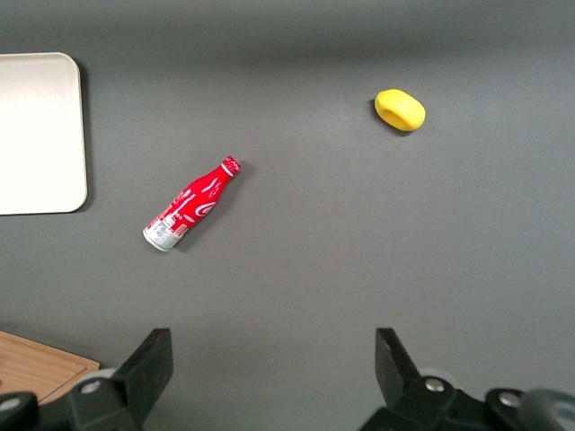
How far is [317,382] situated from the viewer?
1.979ft

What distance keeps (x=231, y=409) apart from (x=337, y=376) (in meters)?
0.195

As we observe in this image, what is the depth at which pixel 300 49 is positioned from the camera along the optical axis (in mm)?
589

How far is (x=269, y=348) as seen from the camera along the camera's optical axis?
60.1cm

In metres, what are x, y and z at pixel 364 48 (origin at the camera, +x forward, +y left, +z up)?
(0.589, -0.124, 0.288)

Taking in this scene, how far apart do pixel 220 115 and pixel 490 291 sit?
1.837 ft

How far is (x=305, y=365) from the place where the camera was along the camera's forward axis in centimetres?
60.2

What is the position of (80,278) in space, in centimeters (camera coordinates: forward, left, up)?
(59.8, 36.8, -10.9)

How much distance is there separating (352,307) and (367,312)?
2.8cm

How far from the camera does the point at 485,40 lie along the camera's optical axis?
589 millimetres

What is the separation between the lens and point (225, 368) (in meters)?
0.602

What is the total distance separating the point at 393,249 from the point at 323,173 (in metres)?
0.178

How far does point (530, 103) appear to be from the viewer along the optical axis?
0.592m

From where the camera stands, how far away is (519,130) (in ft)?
1.945

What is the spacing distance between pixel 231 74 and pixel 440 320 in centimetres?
55.9

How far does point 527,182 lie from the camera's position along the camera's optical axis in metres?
0.595

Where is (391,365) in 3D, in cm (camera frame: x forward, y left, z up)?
(11.2, -3.2, -4.9)

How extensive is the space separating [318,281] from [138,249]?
12.44 inches
